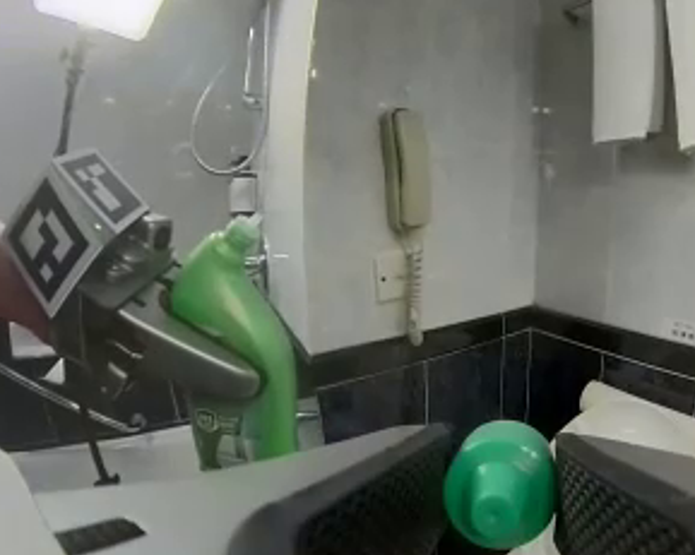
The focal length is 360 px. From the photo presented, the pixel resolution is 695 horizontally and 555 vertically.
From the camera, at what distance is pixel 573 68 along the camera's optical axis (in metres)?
0.64

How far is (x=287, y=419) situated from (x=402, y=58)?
0.64 meters

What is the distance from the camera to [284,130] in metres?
0.73

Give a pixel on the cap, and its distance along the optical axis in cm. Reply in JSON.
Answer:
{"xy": [501, 486], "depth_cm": 8.8}

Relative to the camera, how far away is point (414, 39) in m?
0.62

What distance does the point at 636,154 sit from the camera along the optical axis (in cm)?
53.1

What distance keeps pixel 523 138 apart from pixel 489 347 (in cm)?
52.4

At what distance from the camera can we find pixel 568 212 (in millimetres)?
716

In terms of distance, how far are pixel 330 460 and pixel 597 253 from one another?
78.1 centimetres

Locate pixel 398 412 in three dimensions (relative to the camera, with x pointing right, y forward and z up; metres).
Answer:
(0.093, 0.757, -0.284)

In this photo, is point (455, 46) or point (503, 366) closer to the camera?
point (455, 46)

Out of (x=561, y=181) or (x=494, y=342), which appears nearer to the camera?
(x=561, y=181)

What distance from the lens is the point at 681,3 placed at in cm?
32.5

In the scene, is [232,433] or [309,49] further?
[309,49]

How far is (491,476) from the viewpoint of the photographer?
3.58 inches

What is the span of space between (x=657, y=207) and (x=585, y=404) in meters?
0.46

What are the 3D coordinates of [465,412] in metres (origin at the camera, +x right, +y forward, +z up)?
(0.264, 0.829, -0.332)

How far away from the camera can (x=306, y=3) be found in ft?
2.01
